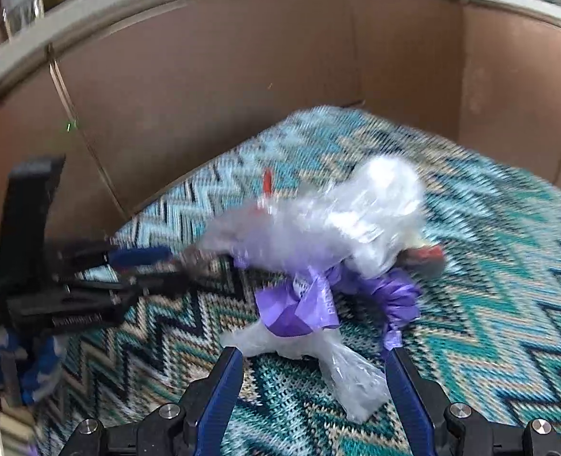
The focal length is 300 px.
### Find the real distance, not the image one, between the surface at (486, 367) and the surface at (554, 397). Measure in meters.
0.065 m.

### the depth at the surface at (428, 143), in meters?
0.380 m.

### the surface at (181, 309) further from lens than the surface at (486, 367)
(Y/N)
Y.

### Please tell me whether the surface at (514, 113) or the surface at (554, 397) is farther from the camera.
The surface at (514, 113).

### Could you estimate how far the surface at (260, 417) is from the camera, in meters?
0.162 m.

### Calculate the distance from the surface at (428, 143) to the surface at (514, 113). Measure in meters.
0.770 m.

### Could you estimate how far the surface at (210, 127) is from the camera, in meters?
0.478 m.

